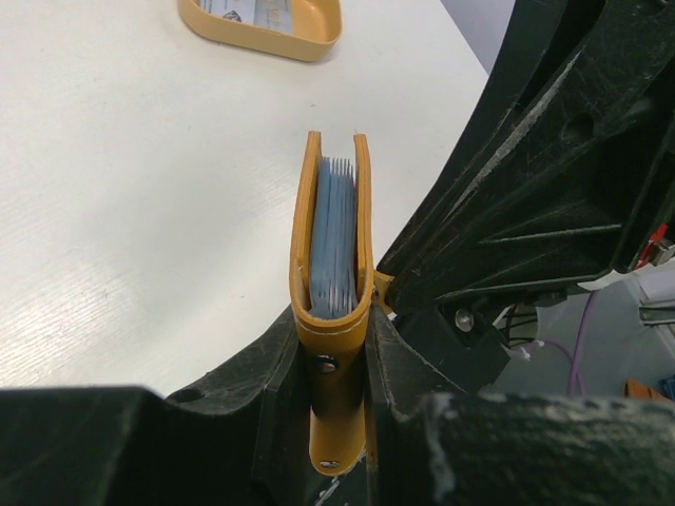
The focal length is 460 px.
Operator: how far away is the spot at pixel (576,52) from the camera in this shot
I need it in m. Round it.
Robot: 0.12
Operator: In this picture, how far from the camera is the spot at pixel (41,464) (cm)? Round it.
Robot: 3
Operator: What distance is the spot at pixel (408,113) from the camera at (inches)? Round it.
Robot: 25
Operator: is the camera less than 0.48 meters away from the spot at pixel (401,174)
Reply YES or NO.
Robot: NO
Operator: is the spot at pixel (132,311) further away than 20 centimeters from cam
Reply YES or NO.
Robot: YES
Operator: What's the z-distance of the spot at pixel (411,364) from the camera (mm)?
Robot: 90
